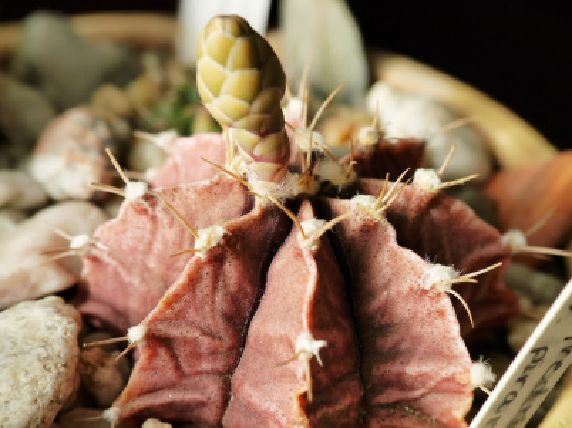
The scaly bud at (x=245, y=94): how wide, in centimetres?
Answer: 0.8 centimetres
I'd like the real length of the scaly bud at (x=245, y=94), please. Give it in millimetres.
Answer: 17 millimetres
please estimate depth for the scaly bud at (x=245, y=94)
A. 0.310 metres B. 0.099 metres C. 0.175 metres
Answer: B. 0.099 metres
